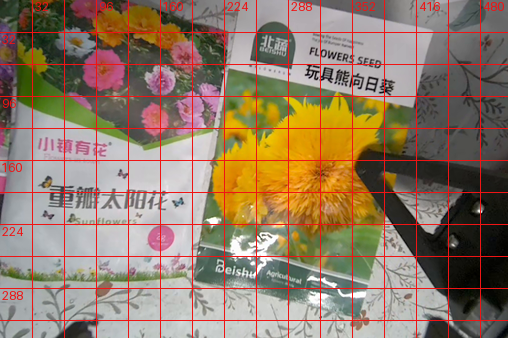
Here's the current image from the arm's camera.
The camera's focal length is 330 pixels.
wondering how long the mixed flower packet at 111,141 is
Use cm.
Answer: 14.8
